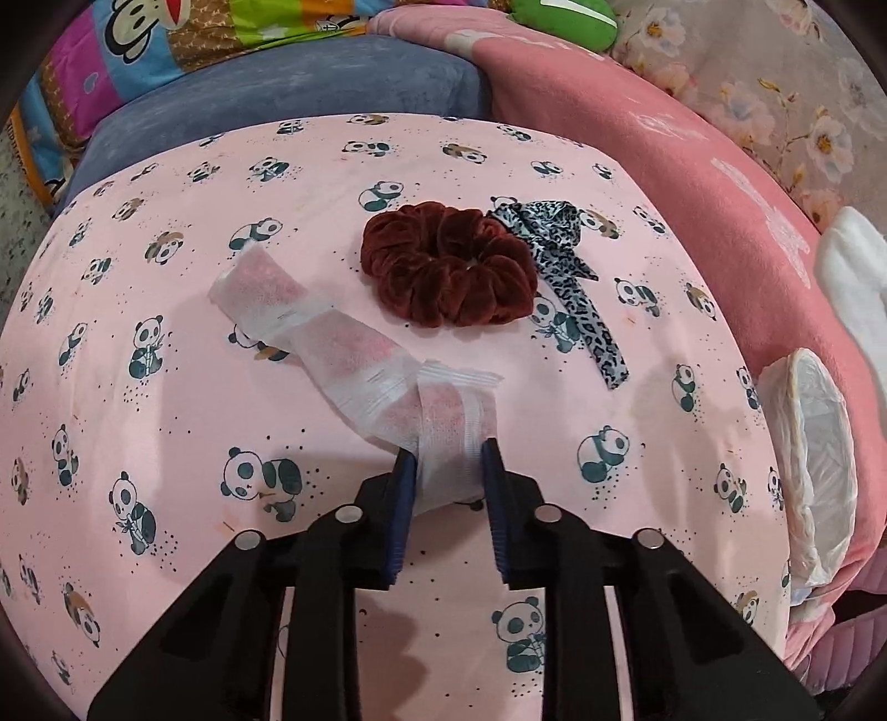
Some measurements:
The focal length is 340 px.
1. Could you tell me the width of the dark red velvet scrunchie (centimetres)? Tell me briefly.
Somewhere near 7.9 cm.
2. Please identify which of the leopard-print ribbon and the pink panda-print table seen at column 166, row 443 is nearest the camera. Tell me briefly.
The pink panda-print table is in front.
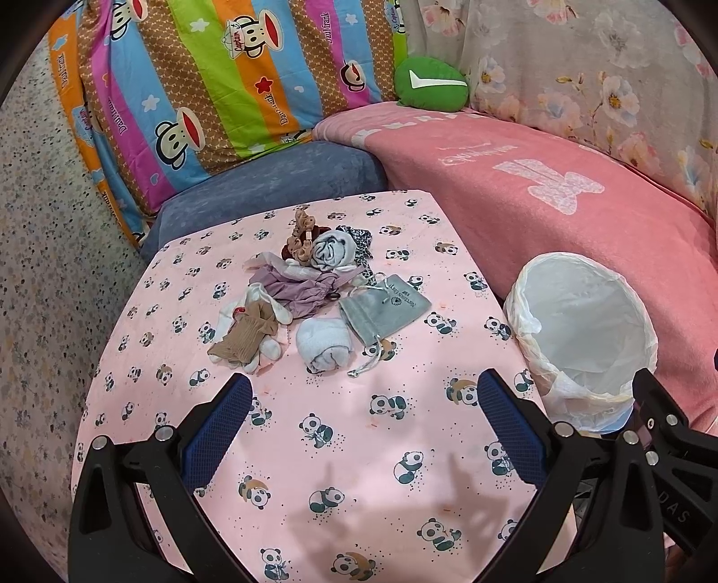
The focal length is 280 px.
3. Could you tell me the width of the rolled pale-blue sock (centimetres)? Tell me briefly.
Somewhere near 5.7 cm.
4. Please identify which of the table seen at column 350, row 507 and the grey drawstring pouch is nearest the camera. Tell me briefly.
The table is in front.
